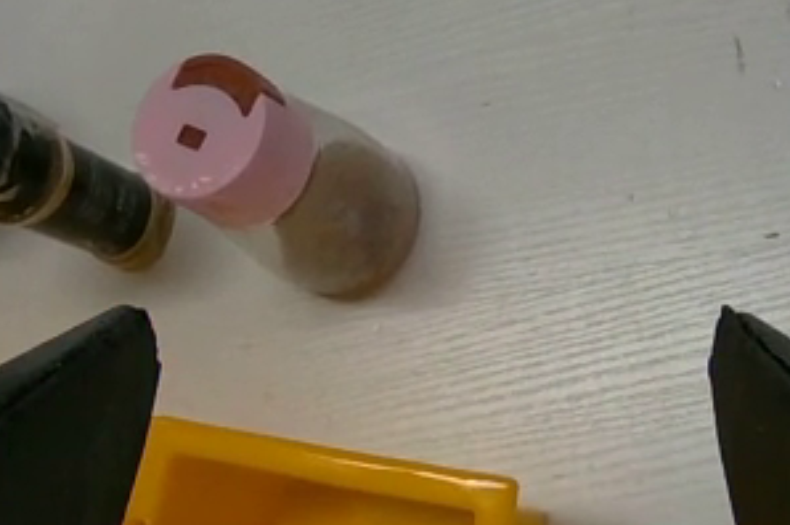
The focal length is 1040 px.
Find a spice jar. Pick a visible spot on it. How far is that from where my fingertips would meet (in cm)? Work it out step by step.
Where the fingertips would meet: pixel (431, 335), depth ≈ 14.9 cm
Spice jar: pixel (311, 197), depth ≈ 33.6 cm
Ahead = object depth - fingertip depth = 33.6 - 14.9 = 18.7 cm
Right of the fingertips ≈ -4.7 cm
Down from the fingertips ≈ -2.4 cm
Distance = √(ahead² + right² + down²) = √(18.7² + (-4.7)² + (-2.4)²) = 19.4 cm
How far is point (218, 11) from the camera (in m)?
0.46
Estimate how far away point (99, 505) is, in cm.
12.7
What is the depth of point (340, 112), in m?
0.42
